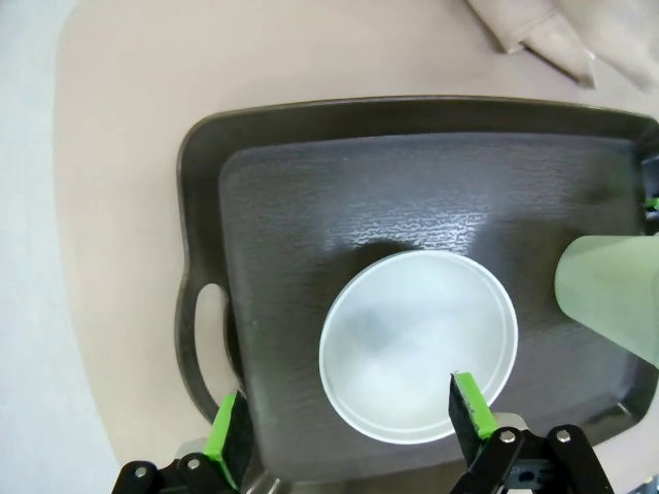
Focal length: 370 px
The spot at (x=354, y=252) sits 25 centimetres from the camera.
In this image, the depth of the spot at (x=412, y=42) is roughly 24 centimetres.
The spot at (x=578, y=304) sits 24 centimetres from the camera.
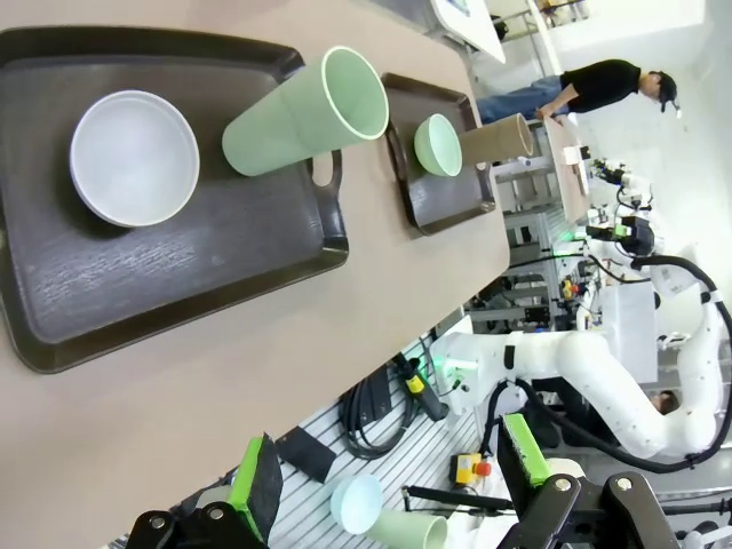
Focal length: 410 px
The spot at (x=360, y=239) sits 68 centimetres from the camera.
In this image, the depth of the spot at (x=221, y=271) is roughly 43 centimetres.
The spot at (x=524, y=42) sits 325 centimetres from the camera.
